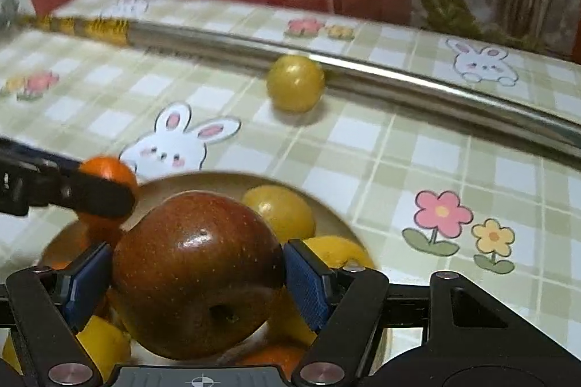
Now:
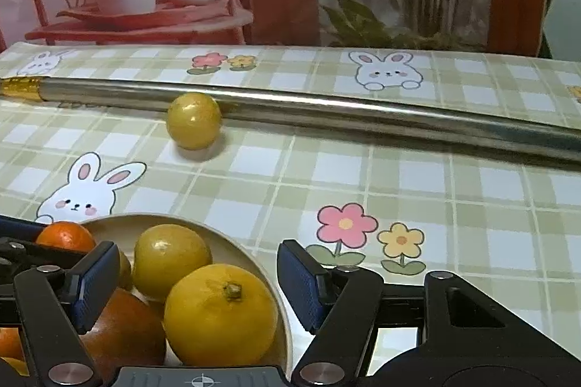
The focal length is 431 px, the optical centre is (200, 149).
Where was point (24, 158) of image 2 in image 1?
[106, 100]
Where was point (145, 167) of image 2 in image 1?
[239, 124]
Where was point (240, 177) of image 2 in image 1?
[339, 148]
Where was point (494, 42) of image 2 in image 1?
[578, 54]
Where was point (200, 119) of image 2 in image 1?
[303, 83]
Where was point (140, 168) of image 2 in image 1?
[234, 124]
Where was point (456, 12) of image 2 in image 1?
[546, 17]
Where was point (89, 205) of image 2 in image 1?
[177, 156]
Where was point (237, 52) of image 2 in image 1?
[334, 22]
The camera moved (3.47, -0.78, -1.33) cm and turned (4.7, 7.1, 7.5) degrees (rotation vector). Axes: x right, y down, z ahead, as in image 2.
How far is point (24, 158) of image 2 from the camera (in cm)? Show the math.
In image 1: (106, 100)
Lens distortion: too large to triangulate
Depth ≈ 41.1 cm
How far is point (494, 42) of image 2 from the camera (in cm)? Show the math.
In image 1: (578, 54)
Lens distortion: too large to triangulate
Depth ≈ 56.3 cm
